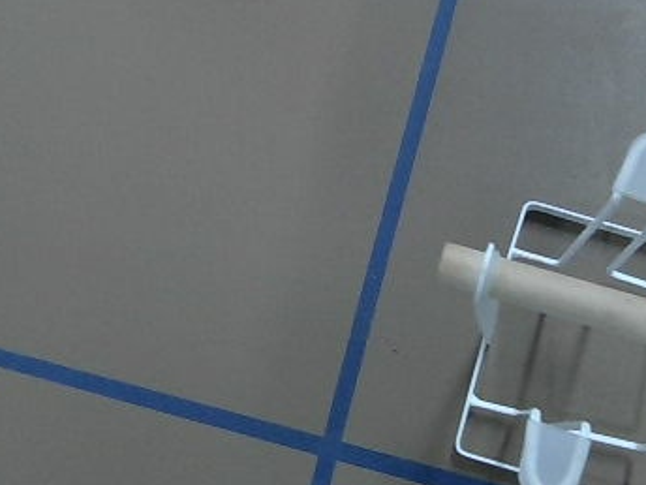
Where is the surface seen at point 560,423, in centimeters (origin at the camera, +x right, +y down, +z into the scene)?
(11.7, 8.9, 41.8)

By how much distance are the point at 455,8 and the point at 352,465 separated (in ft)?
0.826

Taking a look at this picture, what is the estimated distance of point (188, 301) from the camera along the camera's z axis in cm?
48.0

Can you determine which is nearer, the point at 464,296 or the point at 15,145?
the point at 464,296

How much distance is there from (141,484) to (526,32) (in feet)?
1.037

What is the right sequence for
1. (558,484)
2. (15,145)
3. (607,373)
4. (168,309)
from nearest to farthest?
(558,484) → (607,373) → (168,309) → (15,145)

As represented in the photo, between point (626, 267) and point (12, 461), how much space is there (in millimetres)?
341

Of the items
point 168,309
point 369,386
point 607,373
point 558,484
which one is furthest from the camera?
point 168,309

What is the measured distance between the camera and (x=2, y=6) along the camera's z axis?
0.541 m

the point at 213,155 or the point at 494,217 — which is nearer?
the point at 494,217

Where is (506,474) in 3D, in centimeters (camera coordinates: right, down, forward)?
(9.1, 11.5, 42.4)

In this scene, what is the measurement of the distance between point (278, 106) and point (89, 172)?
0.379 ft

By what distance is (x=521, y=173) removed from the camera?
17.73 inches

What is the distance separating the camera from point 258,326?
0.468m

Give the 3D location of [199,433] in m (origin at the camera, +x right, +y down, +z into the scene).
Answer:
(-0.064, 0.100, 0.465)

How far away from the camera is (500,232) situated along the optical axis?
0.447 m

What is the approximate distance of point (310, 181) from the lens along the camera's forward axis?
476 mm

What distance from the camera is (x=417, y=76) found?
1.553ft

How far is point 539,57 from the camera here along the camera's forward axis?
459mm

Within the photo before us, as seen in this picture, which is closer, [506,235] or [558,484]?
[558,484]

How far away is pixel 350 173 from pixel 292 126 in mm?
43

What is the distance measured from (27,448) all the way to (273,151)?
20.9 centimetres

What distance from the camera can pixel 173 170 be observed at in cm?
49.6
